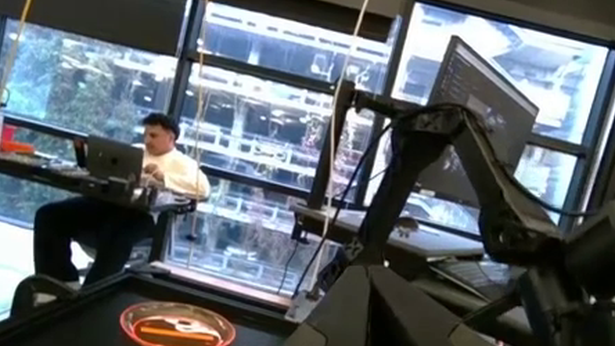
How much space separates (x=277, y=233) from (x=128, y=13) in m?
1.739

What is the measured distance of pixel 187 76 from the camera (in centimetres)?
306.7

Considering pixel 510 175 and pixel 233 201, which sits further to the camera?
pixel 233 201

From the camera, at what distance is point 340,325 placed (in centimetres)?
7.0

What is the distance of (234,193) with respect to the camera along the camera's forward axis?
10.274 feet

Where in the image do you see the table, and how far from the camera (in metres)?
(103, 187), 1.973 metres

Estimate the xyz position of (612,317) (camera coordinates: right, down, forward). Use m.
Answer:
(0.248, 0.117, 0.345)

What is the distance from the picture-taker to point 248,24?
3.028m

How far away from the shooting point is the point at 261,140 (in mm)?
3097

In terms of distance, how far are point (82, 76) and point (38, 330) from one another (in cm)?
291.7

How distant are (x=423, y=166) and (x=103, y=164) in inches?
73.74

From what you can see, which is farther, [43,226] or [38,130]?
[38,130]

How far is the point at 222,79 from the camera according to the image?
3.076 m

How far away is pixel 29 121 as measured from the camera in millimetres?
3104

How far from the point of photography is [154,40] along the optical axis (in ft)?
9.876

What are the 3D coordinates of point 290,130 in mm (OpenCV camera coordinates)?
(-115, -282, 3080)

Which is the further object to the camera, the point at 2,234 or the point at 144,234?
the point at 2,234

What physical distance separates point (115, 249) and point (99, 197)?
0.352 meters
